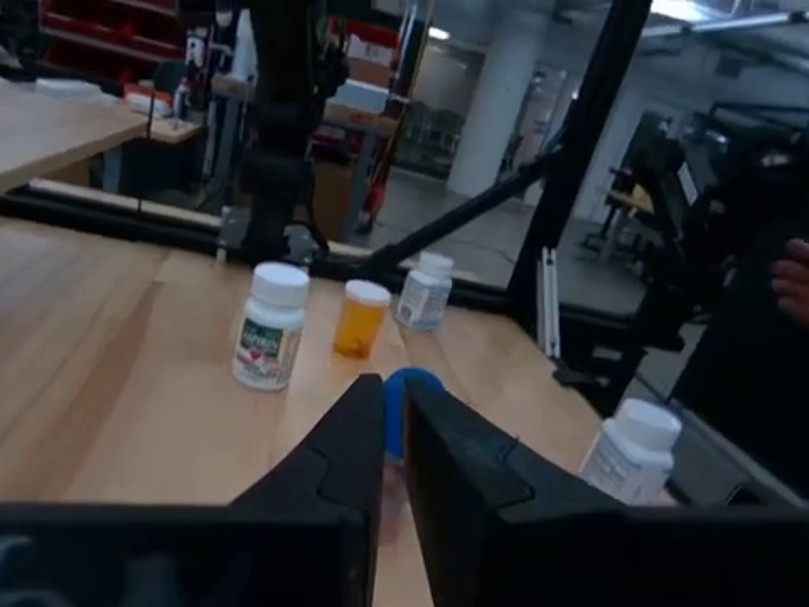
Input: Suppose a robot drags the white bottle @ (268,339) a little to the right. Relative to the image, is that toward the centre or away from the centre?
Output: Toward the centre.
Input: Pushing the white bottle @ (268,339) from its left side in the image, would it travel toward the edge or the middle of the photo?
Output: The middle.
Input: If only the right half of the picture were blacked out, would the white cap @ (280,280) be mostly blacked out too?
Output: No.
